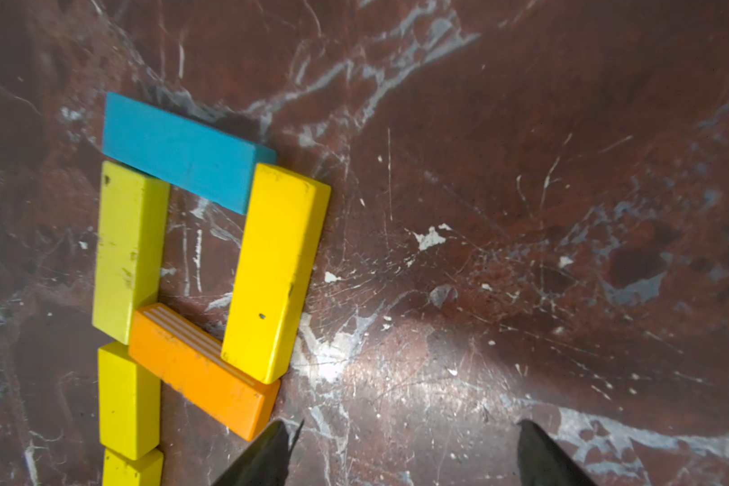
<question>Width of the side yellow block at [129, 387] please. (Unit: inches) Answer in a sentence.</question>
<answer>The real width of the side yellow block at [129, 387] is roughly 1.4 inches.</answer>
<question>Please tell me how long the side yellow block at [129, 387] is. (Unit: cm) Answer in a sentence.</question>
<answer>The physical length of the side yellow block at [129, 387] comes to roughly 6.2 centimeters.</answer>
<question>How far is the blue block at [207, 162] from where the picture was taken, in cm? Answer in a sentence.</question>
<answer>The z-distance from the camera to the blue block at [207, 162] is 13.7 centimeters.</answer>
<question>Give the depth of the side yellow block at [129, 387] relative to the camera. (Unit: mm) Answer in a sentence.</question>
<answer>Seen from the camera, the side yellow block at [129, 387] lies at a depth of 174 millimeters.</answer>
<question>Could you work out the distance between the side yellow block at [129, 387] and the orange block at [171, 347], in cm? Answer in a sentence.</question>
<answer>Measured in 3D, the distance from the side yellow block at [129, 387] to the orange block at [171, 347] is 4.5 centimeters.</answer>
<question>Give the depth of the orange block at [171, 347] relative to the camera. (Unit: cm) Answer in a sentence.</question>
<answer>Measured from the camera, the orange block at [171, 347] is 16.0 centimeters away.</answer>
